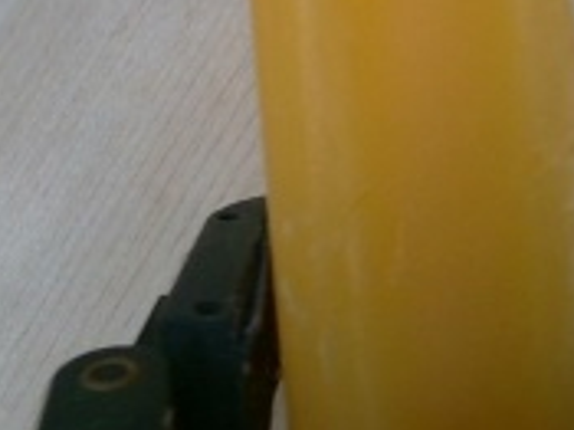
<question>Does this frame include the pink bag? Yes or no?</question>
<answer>no</answer>
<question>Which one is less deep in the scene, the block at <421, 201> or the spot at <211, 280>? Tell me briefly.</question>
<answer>The block at <421, 201>, I think.</answer>
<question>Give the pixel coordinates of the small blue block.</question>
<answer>I can't answer that: there isn't a small blue block in the photo.</answer>
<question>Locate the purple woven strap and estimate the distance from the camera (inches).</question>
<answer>I can't see the purple woven strap here.</answer>
